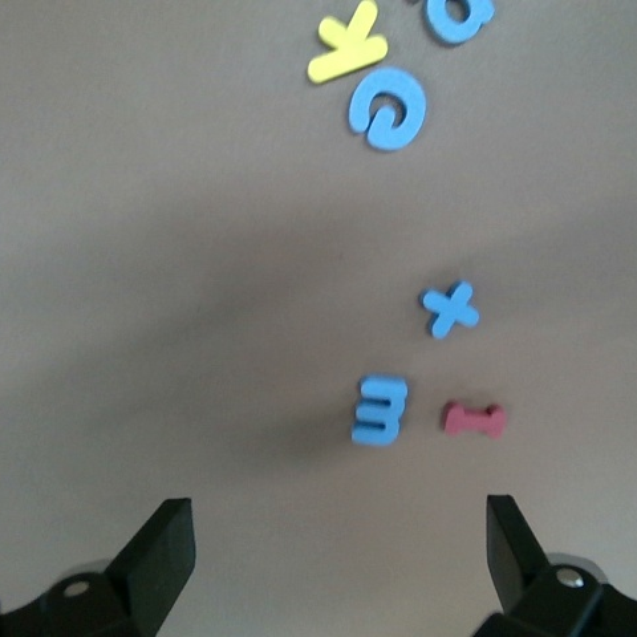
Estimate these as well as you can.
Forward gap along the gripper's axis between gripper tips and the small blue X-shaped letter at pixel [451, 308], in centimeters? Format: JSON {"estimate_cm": 9.0}
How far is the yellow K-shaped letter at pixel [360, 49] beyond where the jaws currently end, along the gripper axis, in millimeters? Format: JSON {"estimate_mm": 61}
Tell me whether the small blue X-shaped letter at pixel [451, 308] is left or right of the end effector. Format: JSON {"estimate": "right"}
